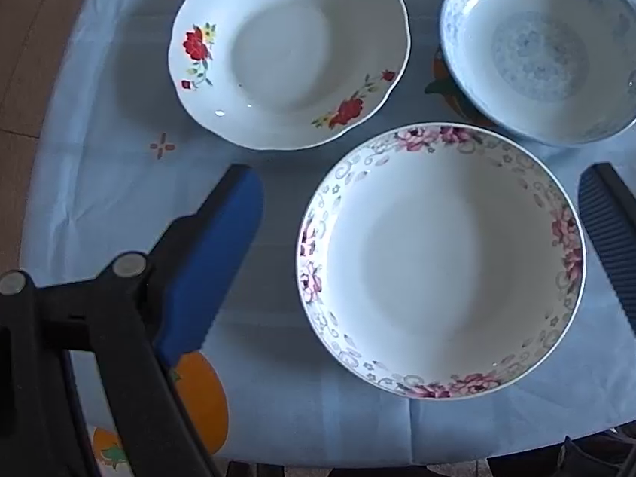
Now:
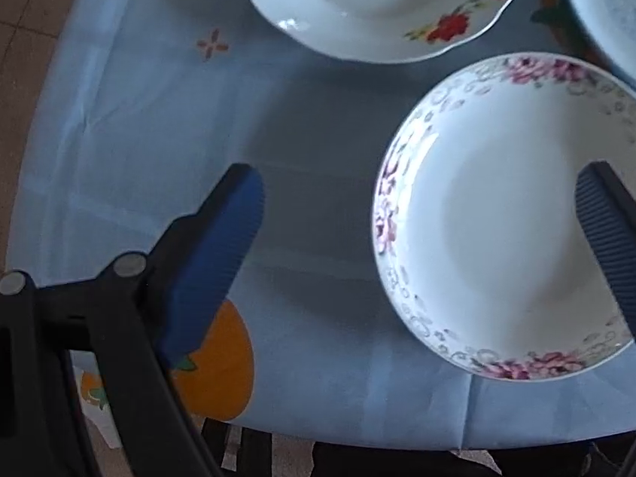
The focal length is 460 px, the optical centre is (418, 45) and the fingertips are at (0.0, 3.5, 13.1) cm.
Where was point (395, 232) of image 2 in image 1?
[320, 284]
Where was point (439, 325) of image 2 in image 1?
[368, 358]
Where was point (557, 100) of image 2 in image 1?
[450, 160]
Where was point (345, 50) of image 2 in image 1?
[265, 142]
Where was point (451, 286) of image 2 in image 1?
[375, 325]
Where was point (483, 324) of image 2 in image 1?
[408, 354]
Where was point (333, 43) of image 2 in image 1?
[254, 137]
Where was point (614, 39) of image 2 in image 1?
[503, 98]
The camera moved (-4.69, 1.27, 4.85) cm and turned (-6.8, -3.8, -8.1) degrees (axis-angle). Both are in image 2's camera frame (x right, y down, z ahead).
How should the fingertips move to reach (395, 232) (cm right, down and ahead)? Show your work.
Same point in image 1: (320, 284)
Lens distortion: too large to triangulate
Depth by eye: about 21.1 cm
Right of the camera: about -1.1 cm
Down from the camera: about 9.1 cm
Offset = (right, down, depth) - fingertips = (-1.1, 9.1, 21.1) - (0.0, 3.5, 13.1) = (-1.1, 5.6, 8.0) cm
If I closed now, would that point be between the fingertips? no
